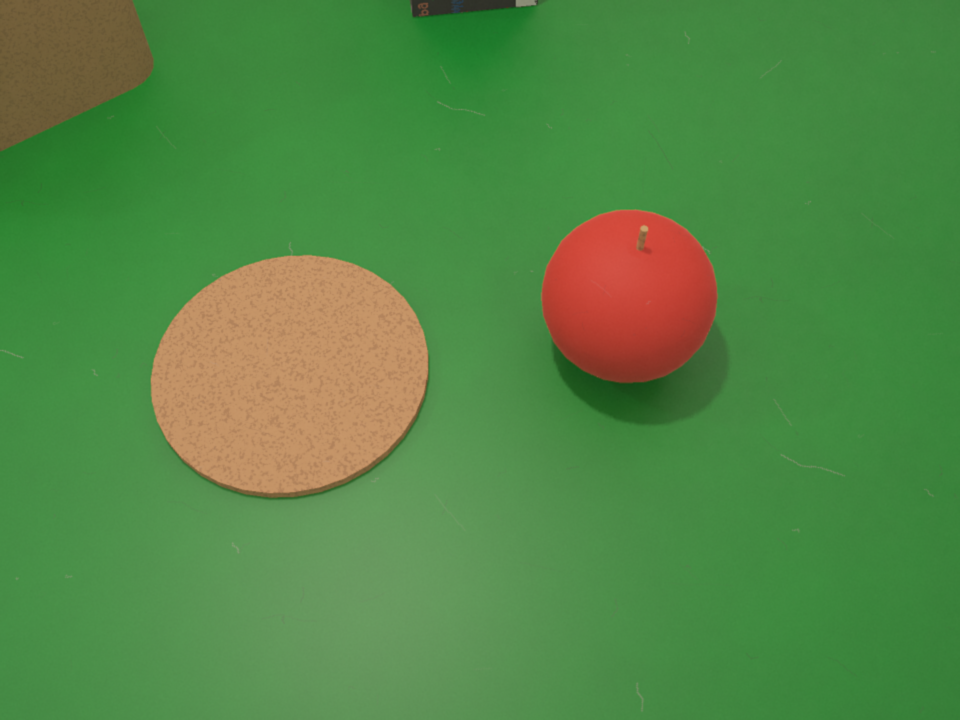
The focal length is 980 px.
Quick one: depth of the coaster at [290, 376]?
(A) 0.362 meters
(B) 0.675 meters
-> A
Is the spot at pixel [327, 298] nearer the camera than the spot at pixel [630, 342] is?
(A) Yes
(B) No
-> B
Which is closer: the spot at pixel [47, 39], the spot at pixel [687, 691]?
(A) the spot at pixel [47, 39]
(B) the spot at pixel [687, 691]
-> B
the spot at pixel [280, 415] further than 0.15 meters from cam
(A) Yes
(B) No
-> A
